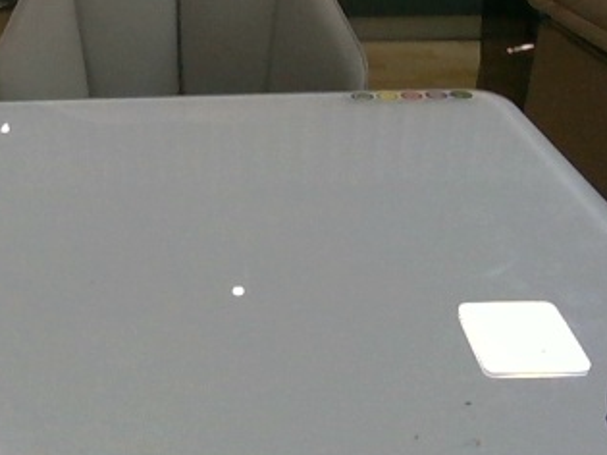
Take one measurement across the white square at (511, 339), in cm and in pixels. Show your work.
Actual span ≈ 7.3 cm
Opposite edges: (467, 339), (575, 339)
Span in the image = 575 - 467 = 108 px
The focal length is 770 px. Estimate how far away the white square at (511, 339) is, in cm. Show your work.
Depth = focal length × actual span / span in the image = 770 × 7.3 / 108 = 52.0 cm
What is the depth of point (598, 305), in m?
0.543
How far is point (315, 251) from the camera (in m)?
0.608
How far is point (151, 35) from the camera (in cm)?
101.6
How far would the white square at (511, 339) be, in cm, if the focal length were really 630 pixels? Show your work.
Depth = focal length × actual span / span in the image = 630 × 7.3 / 108 = 42.6 cm
